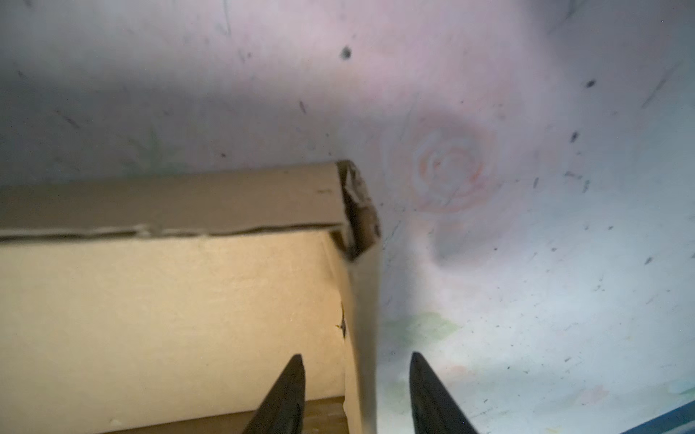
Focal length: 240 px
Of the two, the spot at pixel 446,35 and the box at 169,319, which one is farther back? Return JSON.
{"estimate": "box at 169,319"}
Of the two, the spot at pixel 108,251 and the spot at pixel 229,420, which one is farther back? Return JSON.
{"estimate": "spot at pixel 229,420"}
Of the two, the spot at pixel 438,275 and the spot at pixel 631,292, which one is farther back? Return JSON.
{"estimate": "spot at pixel 631,292"}
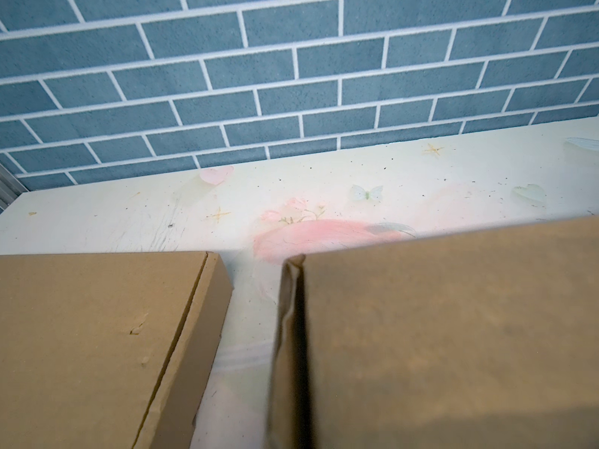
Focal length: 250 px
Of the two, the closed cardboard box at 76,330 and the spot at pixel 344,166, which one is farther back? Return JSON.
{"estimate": "spot at pixel 344,166"}
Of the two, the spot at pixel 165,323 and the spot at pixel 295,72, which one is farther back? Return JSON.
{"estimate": "spot at pixel 295,72"}
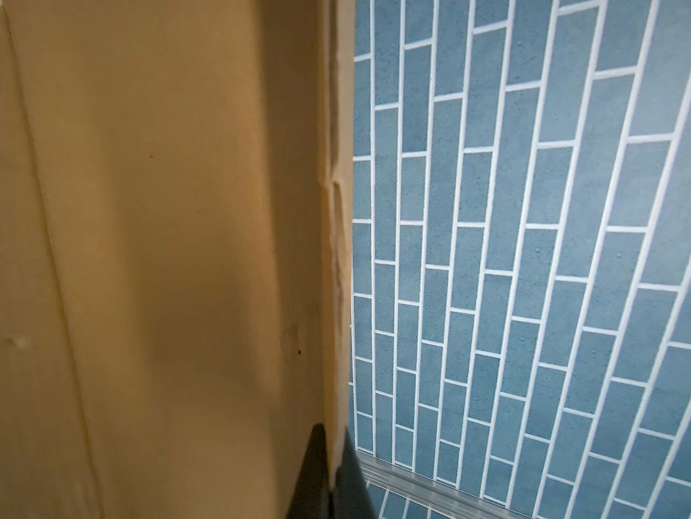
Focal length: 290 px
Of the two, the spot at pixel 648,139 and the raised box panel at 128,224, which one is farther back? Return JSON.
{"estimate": "spot at pixel 648,139"}
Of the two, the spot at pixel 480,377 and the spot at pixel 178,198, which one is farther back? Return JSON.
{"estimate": "spot at pixel 480,377"}
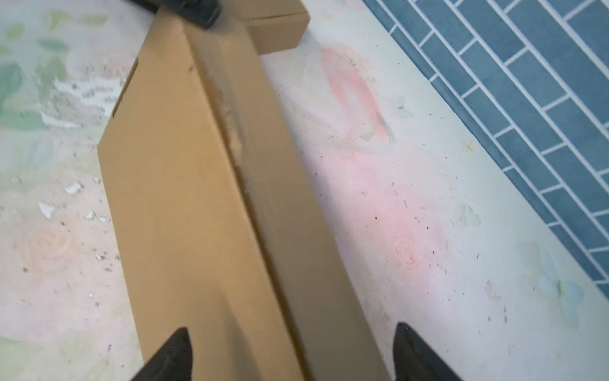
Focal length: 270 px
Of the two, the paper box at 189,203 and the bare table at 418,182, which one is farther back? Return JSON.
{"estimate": "bare table"}
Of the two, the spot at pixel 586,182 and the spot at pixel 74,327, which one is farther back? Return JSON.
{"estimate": "spot at pixel 586,182"}
